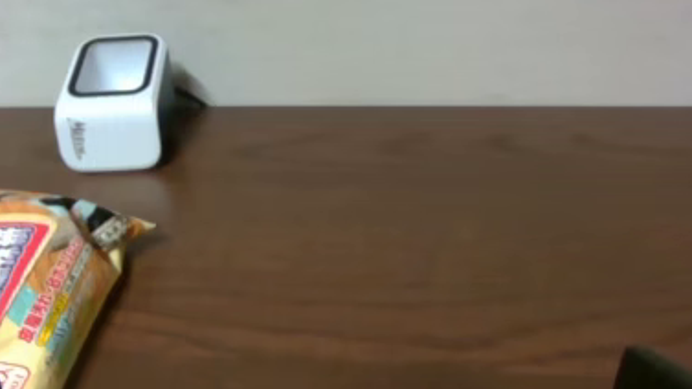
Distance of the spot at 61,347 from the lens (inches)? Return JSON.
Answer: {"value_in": 11.5}
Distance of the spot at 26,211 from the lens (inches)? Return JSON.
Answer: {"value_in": 13.6}
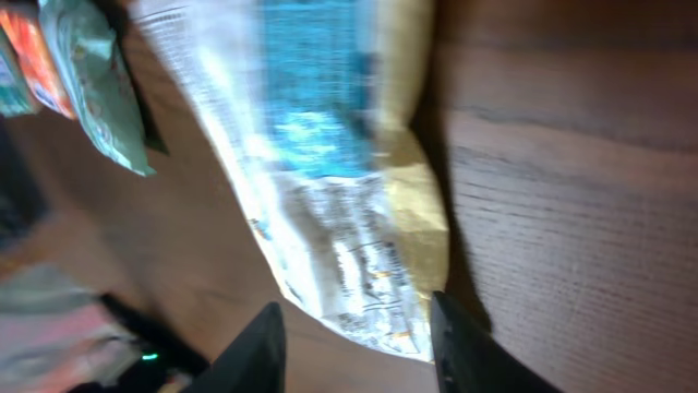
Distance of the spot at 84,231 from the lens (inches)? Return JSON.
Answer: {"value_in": 20.8}
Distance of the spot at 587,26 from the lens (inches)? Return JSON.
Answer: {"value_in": 4.2}
